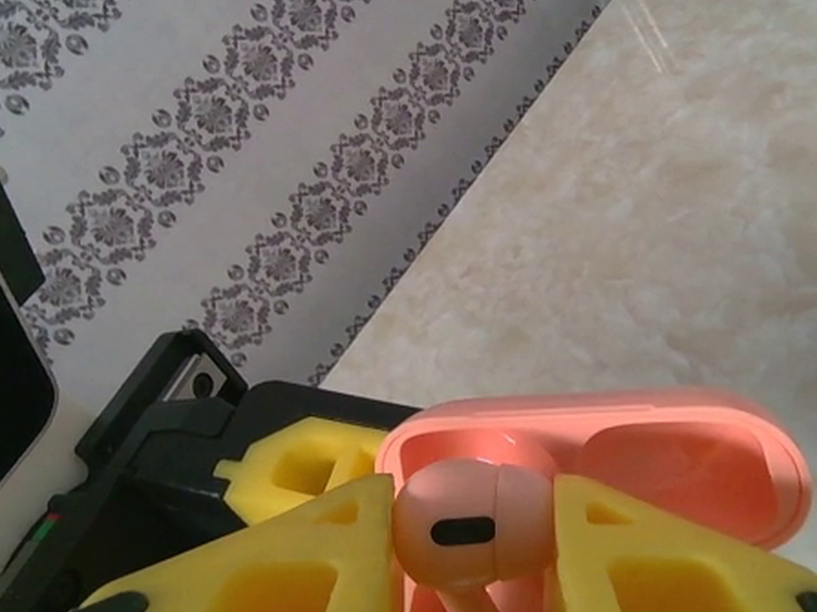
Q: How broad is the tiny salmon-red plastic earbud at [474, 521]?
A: 1.7 centimetres
